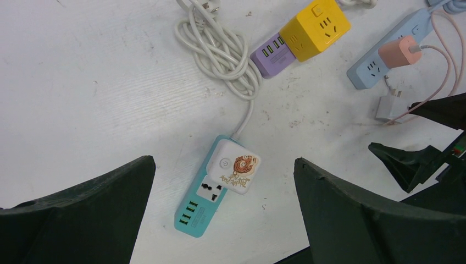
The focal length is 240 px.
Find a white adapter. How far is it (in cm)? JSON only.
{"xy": [233, 165], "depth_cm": 30.2}
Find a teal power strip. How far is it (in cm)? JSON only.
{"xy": [204, 195], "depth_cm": 36.1}
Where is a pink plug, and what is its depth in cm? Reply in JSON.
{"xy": [400, 54], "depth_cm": 36.2}
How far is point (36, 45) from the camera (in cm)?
32.6
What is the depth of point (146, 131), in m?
0.365
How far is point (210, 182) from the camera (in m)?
0.362
